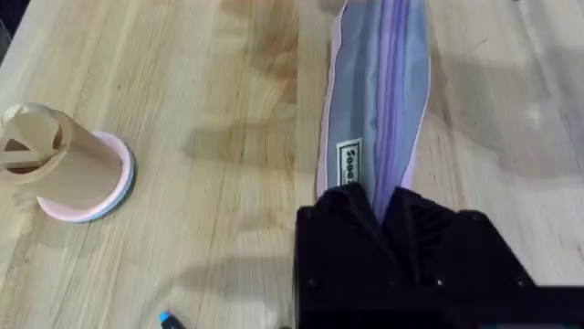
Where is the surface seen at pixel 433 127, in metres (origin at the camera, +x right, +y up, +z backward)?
(0.127, 0.035, -0.292)

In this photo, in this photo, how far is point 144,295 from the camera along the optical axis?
251 mm

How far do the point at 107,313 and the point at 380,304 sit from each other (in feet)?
0.780

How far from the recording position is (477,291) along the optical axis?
92 mm

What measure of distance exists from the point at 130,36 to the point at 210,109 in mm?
137

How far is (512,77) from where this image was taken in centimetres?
30.7

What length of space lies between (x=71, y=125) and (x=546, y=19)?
0.435 meters

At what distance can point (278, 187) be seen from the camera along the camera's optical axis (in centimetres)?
27.9

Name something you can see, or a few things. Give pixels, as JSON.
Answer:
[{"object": "bag", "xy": [379, 100]}]

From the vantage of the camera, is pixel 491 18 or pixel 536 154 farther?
pixel 491 18

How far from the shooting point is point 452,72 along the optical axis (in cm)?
31.3

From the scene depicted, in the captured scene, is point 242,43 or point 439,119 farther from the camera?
point 242,43

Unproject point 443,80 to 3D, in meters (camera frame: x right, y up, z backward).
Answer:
(0.143, 0.081, -0.310)

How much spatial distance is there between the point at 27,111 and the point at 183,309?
0.163 metres

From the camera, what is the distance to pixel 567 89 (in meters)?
0.298

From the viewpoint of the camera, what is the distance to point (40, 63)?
1.151 ft

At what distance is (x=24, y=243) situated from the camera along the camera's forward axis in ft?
0.899
